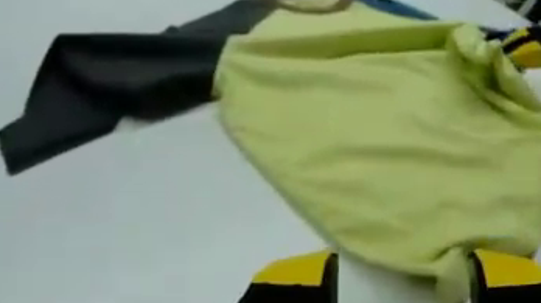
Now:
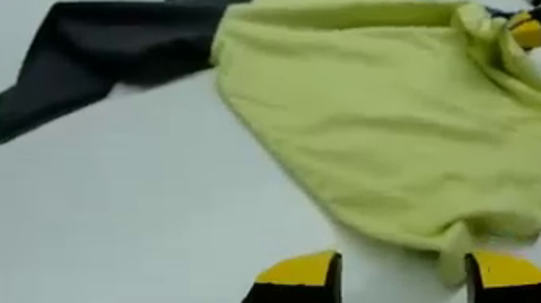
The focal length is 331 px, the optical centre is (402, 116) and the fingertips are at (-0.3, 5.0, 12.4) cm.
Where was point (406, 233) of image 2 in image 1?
[405, 260]
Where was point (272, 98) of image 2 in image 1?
[275, 130]
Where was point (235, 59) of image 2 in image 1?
[237, 92]
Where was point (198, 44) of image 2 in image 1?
[200, 77]
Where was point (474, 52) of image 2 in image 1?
[470, 75]
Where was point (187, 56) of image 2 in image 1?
[190, 89]
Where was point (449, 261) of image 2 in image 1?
[446, 285]
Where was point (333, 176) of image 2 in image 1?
[336, 207]
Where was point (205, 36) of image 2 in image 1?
[208, 69]
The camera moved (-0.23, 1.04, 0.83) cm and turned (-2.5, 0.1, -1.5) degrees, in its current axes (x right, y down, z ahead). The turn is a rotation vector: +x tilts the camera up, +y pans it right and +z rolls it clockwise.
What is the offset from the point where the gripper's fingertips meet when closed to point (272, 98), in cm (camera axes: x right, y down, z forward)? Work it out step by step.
Same point in image 1: (275, 130)
Lens distortion: too large to triangulate
Depth ≈ 20.6 cm
Right of the camera ≈ -8.5 cm
Down from the camera ≈ -1.2 cm
From the fingertips = (right, down, depth) − fingertips = (-8.5, -1.2, 20.6) − (-0.3, 5.0, 12.4) = (-8.2, -6.2, 8.2) cm
Is that point where the fingertips would close? no
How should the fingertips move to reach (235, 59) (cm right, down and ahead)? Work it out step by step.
Same point in image 1: (237, 92)
Lens distortion: too large to triangulate
Depth ≈ 21.5 cm
Right of the camera ≈ -12.1 cm
Down from the camera ≈ -4.1 cm
From the fingertips = (right, down, depth) − fingertips = (-12.1, -4.1, 21.5) − (-0.3, 5.0, 12.4) = (-11.8, -9.1, 9.1) cm
Is that point where the fingertips would close? no
